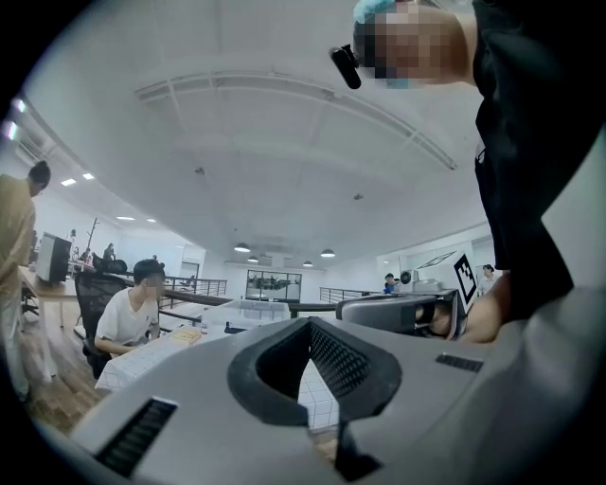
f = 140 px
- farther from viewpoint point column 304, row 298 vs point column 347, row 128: point column 304, row 298
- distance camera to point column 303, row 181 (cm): 332
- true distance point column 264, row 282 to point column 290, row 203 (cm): 539
